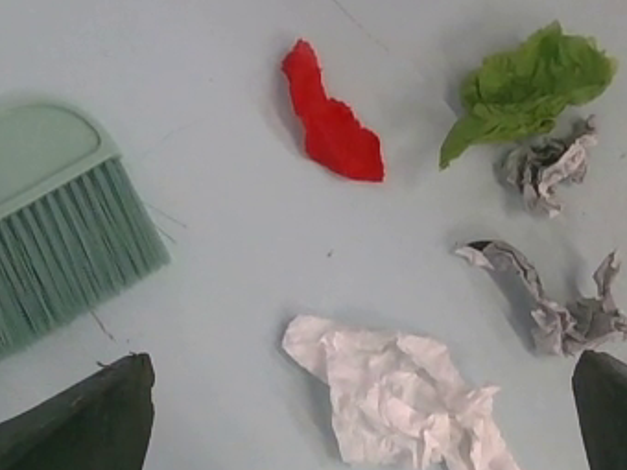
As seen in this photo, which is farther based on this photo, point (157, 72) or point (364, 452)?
point (157, 72)

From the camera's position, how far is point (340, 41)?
15.39 inches

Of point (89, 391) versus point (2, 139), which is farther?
point (2, 139)

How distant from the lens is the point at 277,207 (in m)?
0.38

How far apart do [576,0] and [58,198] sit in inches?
11.61

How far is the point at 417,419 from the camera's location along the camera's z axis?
349 millimetres

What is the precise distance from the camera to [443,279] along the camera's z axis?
1.209 ft

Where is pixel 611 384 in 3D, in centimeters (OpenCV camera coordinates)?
(5.2, 2.6, 12.1)

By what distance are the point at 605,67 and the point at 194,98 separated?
21.2cm

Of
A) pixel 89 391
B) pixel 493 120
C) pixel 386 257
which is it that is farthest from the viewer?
pixel 386 257

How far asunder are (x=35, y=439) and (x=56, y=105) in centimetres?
31.9

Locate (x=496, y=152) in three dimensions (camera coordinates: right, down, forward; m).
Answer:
(0.097, -0.044, 0.378)

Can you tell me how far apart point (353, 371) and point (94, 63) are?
21.2 cm

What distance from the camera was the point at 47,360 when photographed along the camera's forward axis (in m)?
0.37

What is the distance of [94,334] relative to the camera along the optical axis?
0.37m

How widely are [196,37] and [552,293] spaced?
232 mm

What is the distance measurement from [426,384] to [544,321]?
67 millimetres

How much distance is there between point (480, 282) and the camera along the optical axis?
367 mm

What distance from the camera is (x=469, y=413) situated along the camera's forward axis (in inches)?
13.59

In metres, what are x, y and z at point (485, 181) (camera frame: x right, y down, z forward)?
(0.091, -0.028, 0.375)

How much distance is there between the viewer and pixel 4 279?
377 millimetres

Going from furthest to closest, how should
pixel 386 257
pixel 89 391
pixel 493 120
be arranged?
1. pixel 386 257
2. pixel 493 120
3. pixel 89 391

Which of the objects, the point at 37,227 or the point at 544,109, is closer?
the point at 544,109
